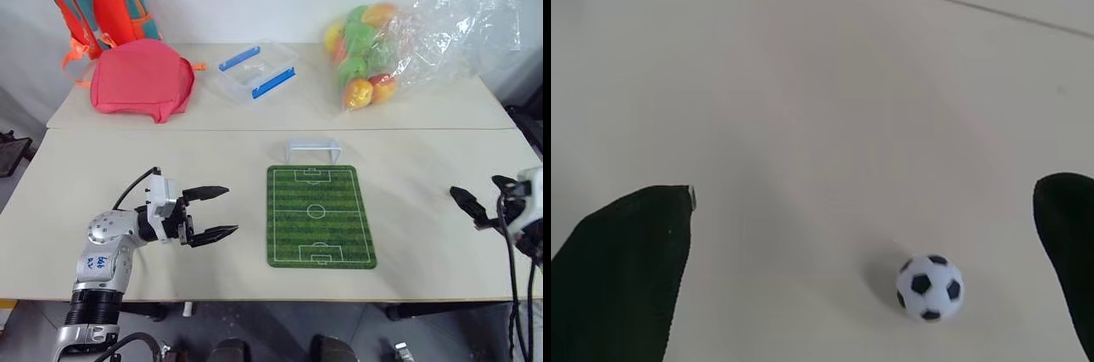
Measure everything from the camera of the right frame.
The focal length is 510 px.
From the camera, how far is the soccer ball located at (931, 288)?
It's about 16cm away.
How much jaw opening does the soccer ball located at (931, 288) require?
Roughly 2cm.
